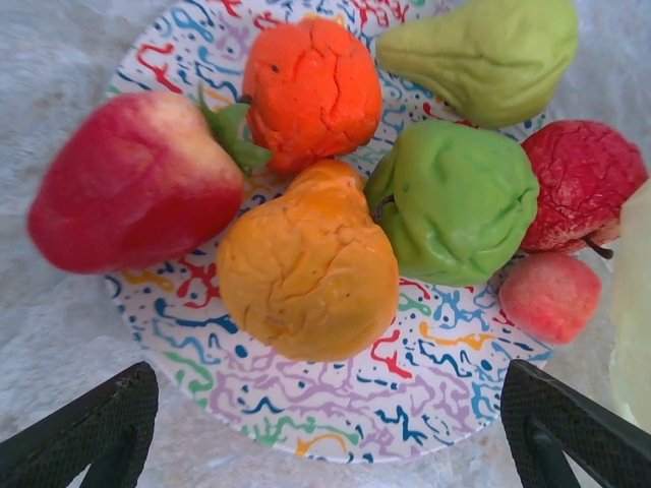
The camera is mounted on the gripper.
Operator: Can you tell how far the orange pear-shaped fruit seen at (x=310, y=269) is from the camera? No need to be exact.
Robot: 0.12 metres
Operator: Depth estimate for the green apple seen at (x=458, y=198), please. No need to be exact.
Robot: 0.14 metres
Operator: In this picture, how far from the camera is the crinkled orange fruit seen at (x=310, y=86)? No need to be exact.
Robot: 0.14 metres
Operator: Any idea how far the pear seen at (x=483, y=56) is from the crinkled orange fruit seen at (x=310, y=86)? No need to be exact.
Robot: 0.09 metres
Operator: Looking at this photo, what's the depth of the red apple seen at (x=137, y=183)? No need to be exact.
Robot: 0.13 metres
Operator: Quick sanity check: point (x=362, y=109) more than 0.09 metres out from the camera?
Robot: yes
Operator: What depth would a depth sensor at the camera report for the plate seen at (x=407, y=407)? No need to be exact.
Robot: 0.18 metres
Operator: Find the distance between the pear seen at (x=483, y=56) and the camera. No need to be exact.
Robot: 0.18 metres
